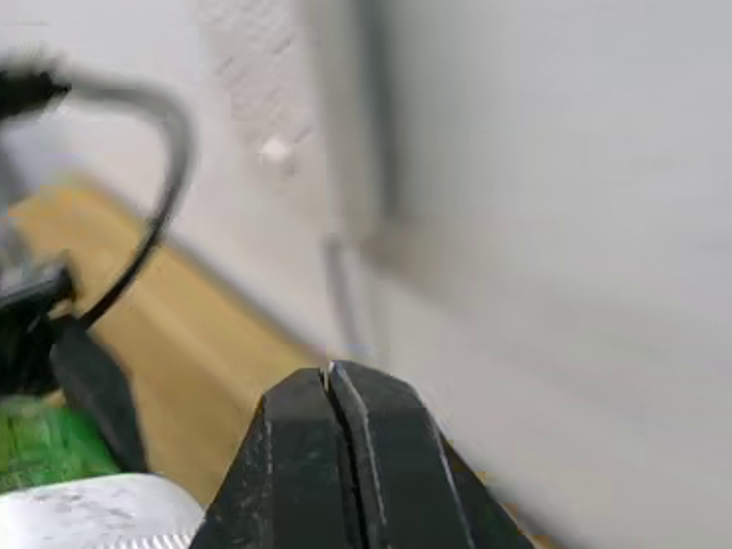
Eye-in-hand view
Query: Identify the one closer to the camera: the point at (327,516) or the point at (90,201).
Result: The point at (327,516)
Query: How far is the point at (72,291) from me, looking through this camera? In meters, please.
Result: 0.210 meters
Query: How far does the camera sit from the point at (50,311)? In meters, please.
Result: 0.203 meters
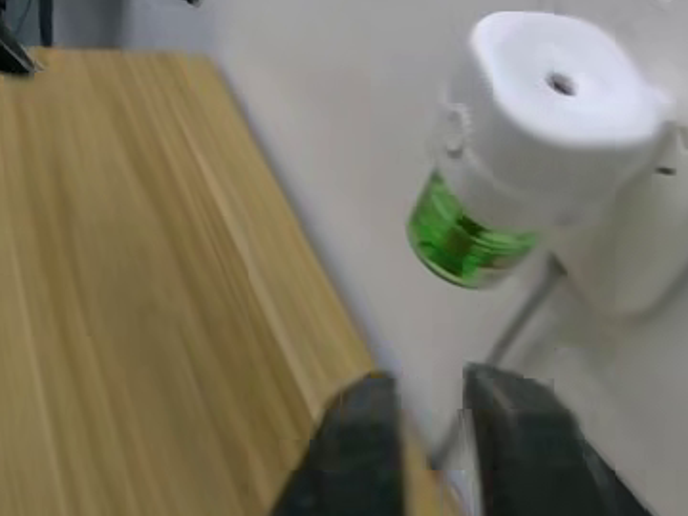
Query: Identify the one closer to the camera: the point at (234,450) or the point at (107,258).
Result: The point at (234,450)
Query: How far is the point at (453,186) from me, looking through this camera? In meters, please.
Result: 0.217 meters
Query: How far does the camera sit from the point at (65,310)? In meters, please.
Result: 0.448 meters
